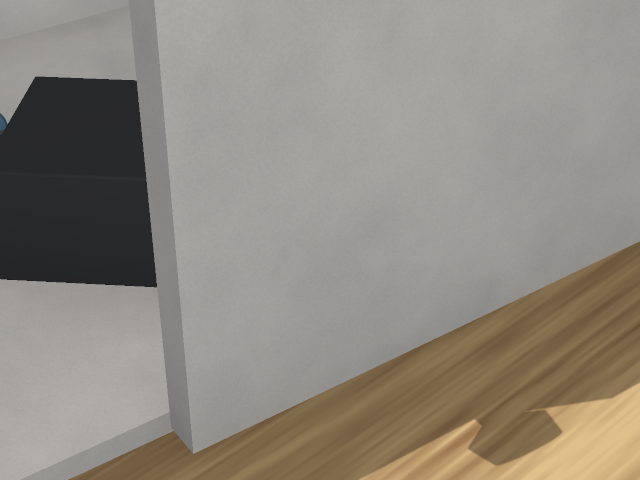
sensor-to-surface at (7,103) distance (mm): 541
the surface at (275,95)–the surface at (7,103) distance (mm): 255
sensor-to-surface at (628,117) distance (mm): 421
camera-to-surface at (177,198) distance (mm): 320
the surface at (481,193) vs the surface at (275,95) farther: surface at (481,193)
